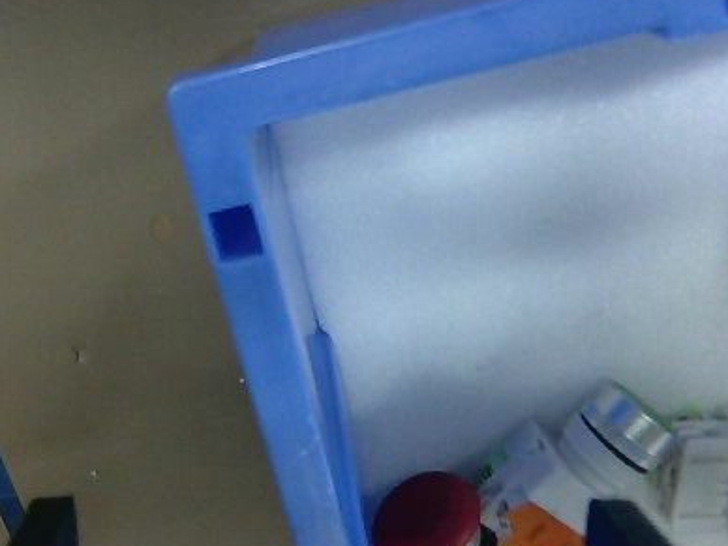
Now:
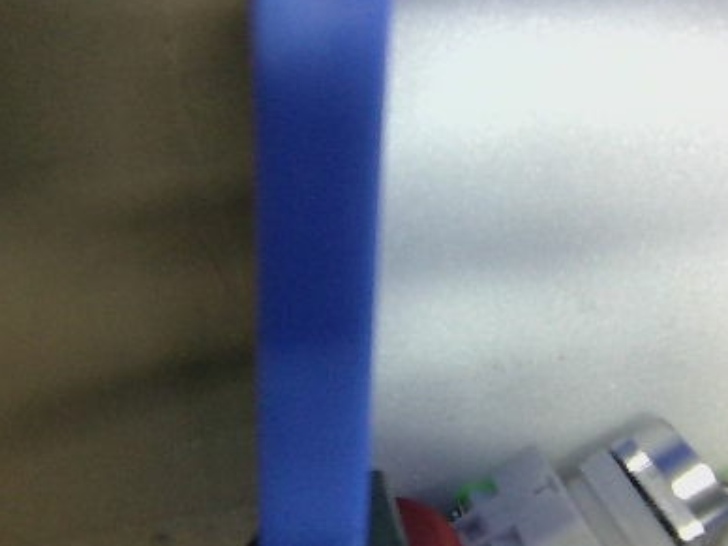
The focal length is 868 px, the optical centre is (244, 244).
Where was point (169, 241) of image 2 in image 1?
out of view
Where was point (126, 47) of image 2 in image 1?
out of view
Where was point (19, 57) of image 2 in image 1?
out of view
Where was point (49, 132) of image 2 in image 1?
out of view
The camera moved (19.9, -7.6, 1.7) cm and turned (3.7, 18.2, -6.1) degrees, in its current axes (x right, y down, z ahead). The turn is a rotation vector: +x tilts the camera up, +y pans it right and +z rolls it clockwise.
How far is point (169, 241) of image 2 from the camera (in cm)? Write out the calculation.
Same point in image 1: out of view, so can't triangulate
Depth by eye ≈ 30.6 cm
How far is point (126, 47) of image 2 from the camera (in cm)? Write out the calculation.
Same point in image 1: out of view, so can't triangulate
Depth by eye ≈ 28.3 cm
